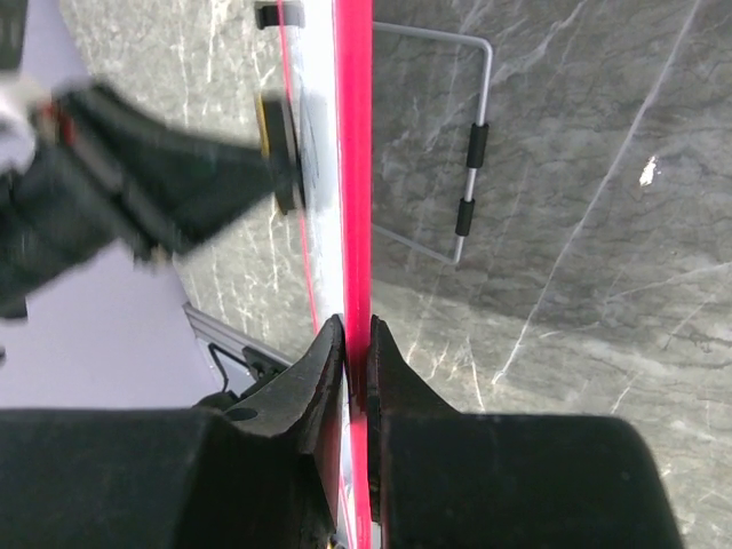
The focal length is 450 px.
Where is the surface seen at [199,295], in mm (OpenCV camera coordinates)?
(-299, 40, 761)

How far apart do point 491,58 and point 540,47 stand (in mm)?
28

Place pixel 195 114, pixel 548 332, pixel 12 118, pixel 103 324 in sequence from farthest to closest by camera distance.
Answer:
pixel 103 324 > pixel 195 114 > pixel 548 332 > pixel 12 118

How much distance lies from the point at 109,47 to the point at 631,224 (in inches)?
23.93

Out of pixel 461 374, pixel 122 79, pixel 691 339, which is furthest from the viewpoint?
pixel 122 79

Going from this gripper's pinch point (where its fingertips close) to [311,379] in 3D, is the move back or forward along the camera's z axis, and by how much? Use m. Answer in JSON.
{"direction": "back", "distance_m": 0.058}

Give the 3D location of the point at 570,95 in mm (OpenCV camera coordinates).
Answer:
(102, -92, 233)

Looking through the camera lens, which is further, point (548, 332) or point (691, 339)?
point (548, 332)

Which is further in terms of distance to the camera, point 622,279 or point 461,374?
point 461,374

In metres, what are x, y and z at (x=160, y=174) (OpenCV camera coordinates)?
(-0.116, -0.053, 0.242)

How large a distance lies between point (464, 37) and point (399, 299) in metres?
0.22

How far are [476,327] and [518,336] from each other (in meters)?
0.04

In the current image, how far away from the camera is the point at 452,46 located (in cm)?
26.2

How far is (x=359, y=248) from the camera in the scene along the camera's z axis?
10.2 cm

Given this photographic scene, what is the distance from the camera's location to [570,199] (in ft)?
0.85

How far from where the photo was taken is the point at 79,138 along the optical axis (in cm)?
21.6

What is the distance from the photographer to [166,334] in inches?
32.55

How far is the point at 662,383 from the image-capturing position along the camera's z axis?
277 mm

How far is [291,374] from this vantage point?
94 mm

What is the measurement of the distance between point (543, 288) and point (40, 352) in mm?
742

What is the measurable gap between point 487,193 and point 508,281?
0.07m

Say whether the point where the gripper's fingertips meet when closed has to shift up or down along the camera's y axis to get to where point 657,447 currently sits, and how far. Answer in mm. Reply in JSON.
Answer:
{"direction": "down", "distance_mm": 101}

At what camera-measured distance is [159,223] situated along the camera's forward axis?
24.0 cm

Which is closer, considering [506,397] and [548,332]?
[548,332]

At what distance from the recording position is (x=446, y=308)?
14.68 inches

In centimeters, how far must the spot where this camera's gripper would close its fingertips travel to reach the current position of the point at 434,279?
22.4

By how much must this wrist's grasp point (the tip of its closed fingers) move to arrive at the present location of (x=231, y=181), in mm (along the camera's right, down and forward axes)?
(-78, -71, 110)
